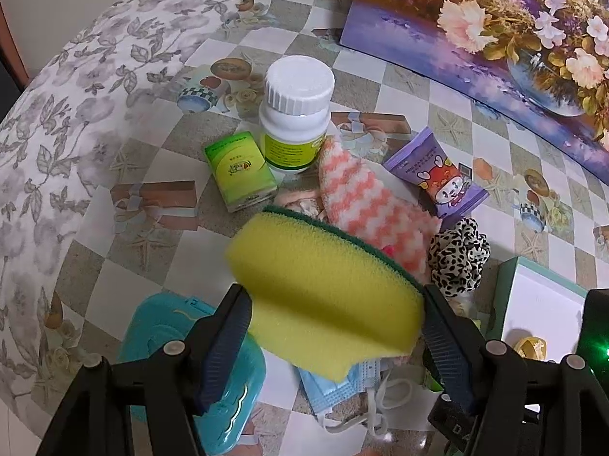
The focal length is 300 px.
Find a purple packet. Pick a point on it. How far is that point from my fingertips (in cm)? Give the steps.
Where the fingertips would meet: at (331, 289), depth ≈ 13.1 cm
Purple packet: at (423, 165), depth ≈ 27.4 cm
Ahead = object depth − fingertip depth = 27.4 − 13.1 = 14.3 cm
Right of the fingertips ≈ 8.8 cm
Down from the fingertips ≈ -8.0 cm
Distance = √(ahead² + right² + down²) = √(14.3² + 8.8² + (-8.0)²) = 18.6 cm
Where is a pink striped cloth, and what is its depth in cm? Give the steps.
Position in the image: (361, 206)
Edges: (318, 169), (427, 253)
Size in the image = √((427 − 318)² + (253 − 169)²) = 138 px
Real size ≈ 11.1 cm
Depth = focal length × real size ÷ size in the image = 300 × 11.1 ÷ 138 = 24.1 cm
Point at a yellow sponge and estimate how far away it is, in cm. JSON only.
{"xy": [334, 304], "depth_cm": 10.4}
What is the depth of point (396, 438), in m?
0.196
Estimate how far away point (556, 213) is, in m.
0.328
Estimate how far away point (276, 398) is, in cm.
19.8
